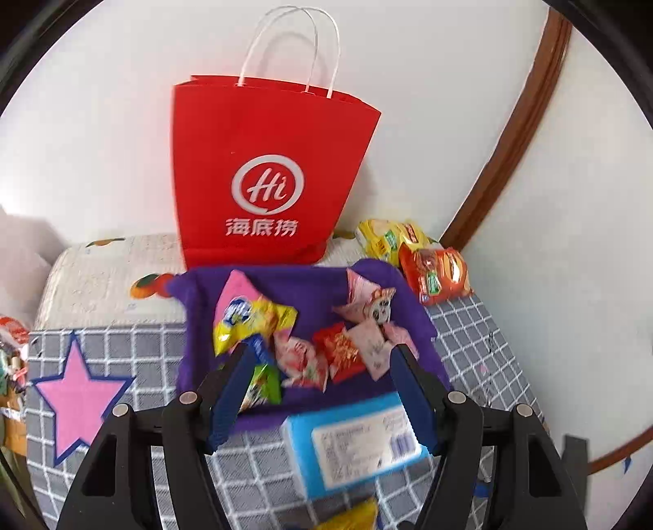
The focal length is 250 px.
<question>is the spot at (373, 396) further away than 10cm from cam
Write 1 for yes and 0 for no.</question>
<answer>1</answer>
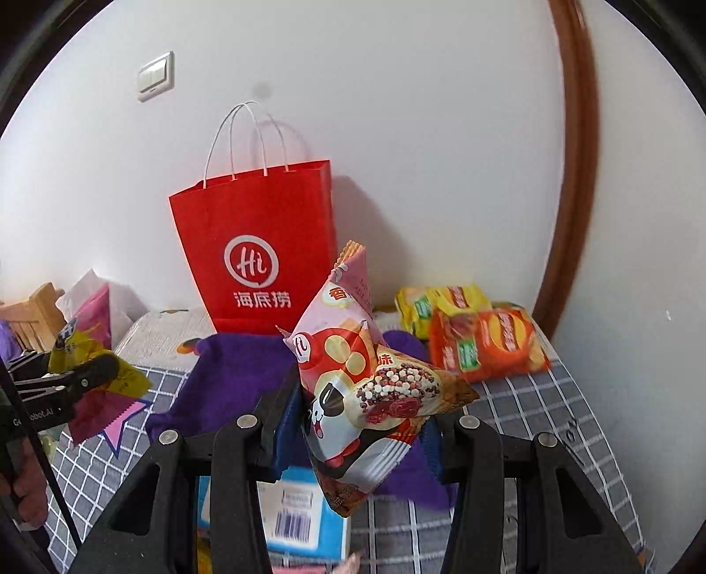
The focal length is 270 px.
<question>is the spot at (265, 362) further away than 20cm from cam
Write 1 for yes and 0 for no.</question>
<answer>1</answer>
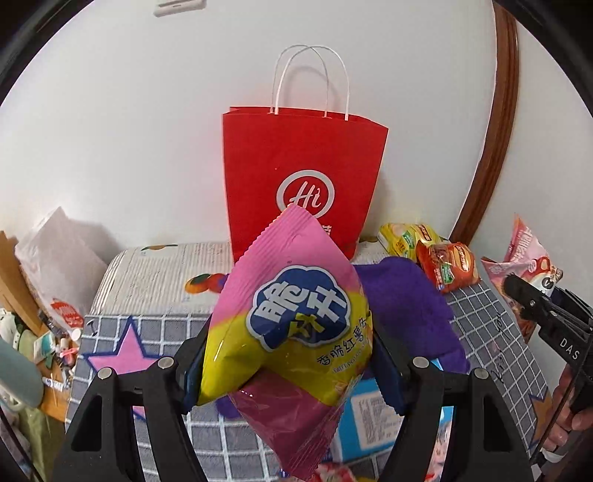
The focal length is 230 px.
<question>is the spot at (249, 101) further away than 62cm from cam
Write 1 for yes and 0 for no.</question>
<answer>0</answer>
